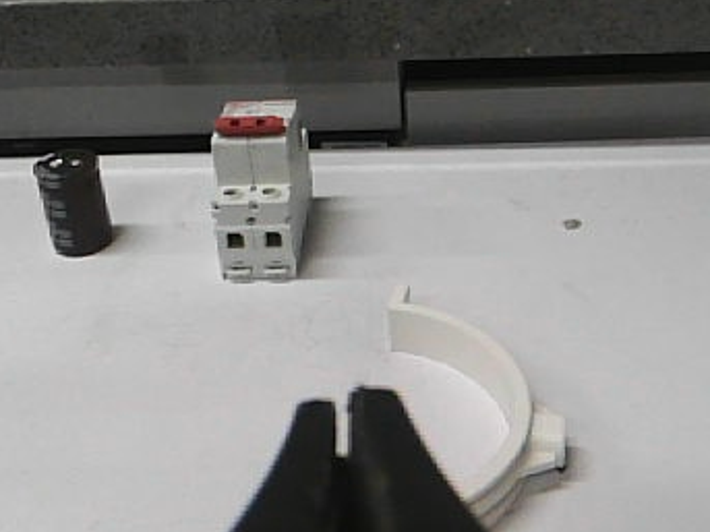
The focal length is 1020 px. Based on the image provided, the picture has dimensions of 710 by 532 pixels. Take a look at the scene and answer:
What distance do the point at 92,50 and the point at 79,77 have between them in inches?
0.97

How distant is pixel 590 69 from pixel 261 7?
0.607 feet

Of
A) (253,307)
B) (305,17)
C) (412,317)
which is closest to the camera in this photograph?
(412,317)

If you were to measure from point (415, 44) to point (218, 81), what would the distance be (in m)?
0.114

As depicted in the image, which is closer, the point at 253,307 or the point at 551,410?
the point at 551,410

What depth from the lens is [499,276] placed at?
464mm

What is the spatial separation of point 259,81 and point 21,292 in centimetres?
17.9

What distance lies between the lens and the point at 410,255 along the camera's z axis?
48.4cm

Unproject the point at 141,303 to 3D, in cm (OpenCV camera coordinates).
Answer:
(-9.7, 1.7, 46.4)

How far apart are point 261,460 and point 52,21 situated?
0.964ft

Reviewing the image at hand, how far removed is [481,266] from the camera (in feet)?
1.554

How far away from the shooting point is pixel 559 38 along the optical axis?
1.733ft

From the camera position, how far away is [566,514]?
0.344m

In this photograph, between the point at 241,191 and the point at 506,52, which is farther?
the point at 506,52

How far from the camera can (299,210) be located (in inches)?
19.12

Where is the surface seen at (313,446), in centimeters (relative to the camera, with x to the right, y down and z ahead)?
(-0.4, 1.7, 10.1)

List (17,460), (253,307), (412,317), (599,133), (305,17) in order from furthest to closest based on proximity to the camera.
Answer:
(599,133), (305,17), (253,307), (412,317), (17,460)

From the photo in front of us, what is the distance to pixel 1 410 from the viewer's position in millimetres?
407

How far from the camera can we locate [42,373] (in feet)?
1.393

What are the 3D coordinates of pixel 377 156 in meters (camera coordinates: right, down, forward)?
(0.013, -0.062, 0.573)

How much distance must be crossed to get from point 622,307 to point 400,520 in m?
0.369

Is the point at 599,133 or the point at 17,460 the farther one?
the point at 599,133

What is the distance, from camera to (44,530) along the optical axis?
1.158 feet
